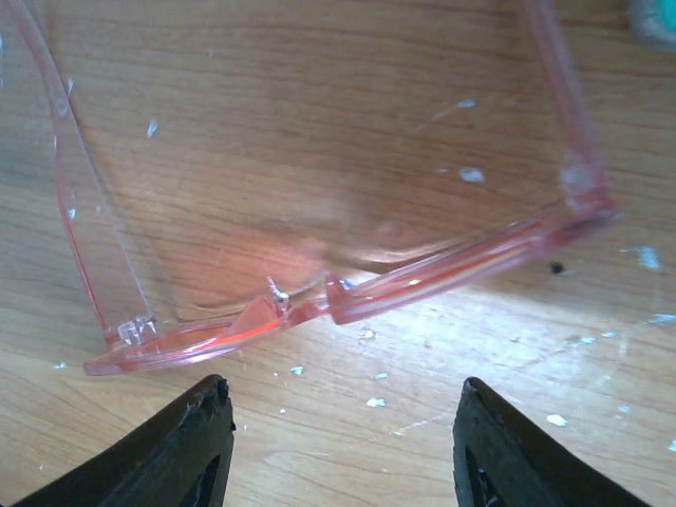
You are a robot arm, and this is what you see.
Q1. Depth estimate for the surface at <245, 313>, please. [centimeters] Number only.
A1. 15.0

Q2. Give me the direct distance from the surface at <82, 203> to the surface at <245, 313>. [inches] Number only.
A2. 3.0

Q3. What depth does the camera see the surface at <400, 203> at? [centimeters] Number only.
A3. 11.9

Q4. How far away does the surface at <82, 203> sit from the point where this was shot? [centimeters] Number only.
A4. 15.8

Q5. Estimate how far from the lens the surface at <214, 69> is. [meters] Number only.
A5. 0.124

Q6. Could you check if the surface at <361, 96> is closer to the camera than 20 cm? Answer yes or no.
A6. yes

